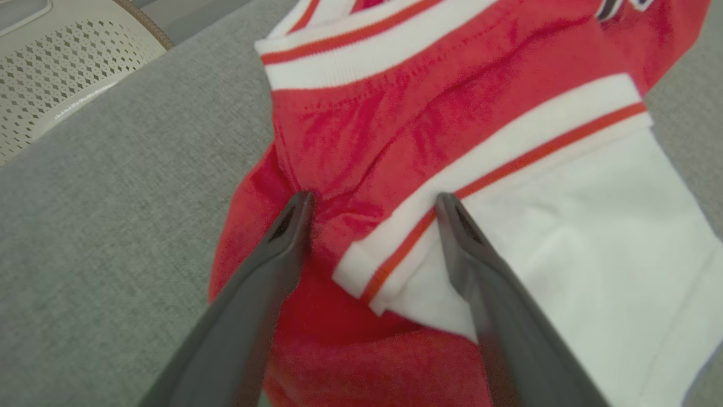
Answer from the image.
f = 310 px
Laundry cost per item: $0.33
Find the real distance, not the image one, between pixel column 640, row 142 and the garment at column 465, row 125. Tell me briefly.
Just about 6.2 cm.
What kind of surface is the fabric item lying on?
It is lying on a plain grey surface that looks like fabric.
How far into the scene is pixel column 633, row 382, counting from the camera? Tell me briefly.
Around 10.4 cm.
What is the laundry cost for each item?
The laundry cost is $0.33 per item.
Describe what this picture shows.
Two dark gripper fingers are at a red and white garment with striped bands, lying on a grey surface with part of a perforated beige basket-like object in the corner.
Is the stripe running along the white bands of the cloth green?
No, the stripe is red.
